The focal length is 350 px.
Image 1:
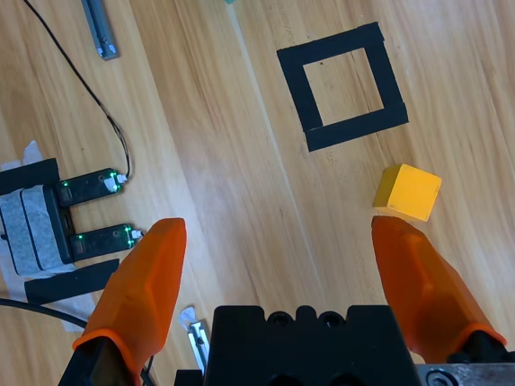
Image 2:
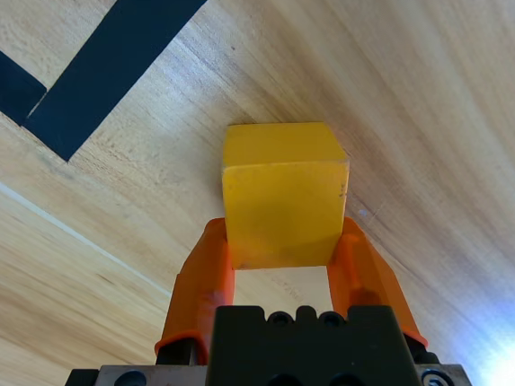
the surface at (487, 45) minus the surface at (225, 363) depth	5.8 cm
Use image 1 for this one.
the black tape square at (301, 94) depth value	34.0 cm
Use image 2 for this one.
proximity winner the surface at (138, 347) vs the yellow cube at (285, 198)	The yellow cube at (285, 198)
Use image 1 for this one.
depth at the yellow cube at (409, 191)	29.8 cm
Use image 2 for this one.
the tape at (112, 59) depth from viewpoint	12.7 cm
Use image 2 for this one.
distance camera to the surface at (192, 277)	10.7 cm
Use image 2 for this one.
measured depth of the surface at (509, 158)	14.8 cm
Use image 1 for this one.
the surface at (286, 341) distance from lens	7.3 cm
